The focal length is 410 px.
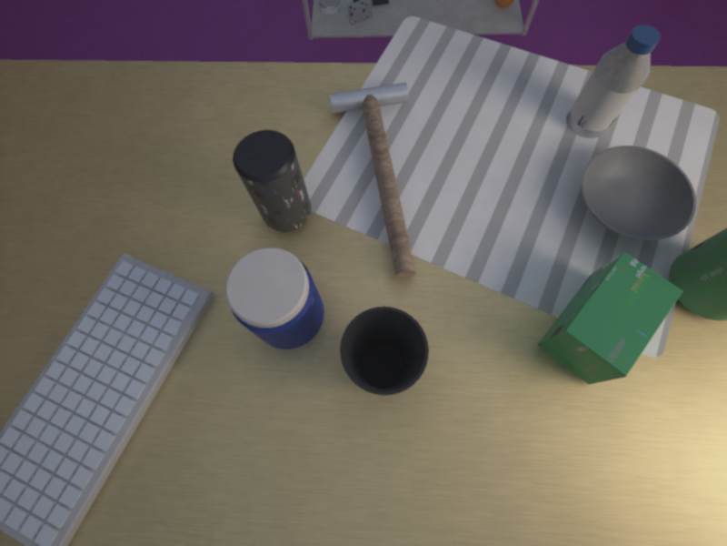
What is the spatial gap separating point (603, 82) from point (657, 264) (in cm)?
22.9

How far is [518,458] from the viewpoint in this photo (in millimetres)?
425

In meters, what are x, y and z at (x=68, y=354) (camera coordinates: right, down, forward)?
(-0.336, 0.093, 0.463)

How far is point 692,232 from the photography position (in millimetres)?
509

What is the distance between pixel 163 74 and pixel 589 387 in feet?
2.409

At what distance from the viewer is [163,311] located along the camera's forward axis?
48.0 centimetres

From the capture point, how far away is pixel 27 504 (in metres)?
0.409

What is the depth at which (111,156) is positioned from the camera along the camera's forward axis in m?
0.581

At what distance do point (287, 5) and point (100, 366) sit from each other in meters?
1.735

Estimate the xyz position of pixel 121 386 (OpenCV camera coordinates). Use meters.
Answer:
(-0.267, 0.125, 0.448)

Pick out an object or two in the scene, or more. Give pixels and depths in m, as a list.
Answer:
- can (273, 179): 0.418 m
- bowl (638, 193): 0.526 m
- box (611, 320): 0.399 m
- hammer (383, 163): 0.530 m

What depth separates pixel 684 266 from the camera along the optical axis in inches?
18.10

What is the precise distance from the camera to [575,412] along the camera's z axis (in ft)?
1.441

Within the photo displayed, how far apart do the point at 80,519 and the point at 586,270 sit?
2.030 ft

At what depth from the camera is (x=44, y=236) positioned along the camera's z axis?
0.538 m

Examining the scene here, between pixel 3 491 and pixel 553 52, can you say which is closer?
pixel 3 491

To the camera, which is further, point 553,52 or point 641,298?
point 553,52

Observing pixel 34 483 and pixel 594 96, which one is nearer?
pixel 34 483
